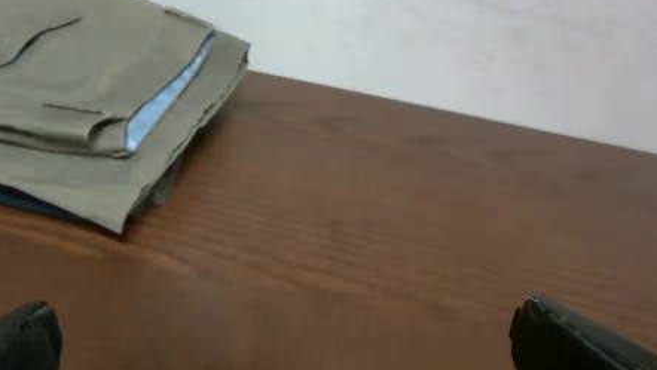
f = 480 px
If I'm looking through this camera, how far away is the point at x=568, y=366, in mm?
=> 82 mm or so.
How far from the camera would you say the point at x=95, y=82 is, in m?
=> Maybe 0.356 m.
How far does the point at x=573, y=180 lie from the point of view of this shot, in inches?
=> About 22.2 in from the camera.
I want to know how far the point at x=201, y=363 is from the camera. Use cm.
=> Approximately 26.6 cm.
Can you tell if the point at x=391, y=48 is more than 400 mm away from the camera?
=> yep
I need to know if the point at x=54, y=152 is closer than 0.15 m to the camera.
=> nope
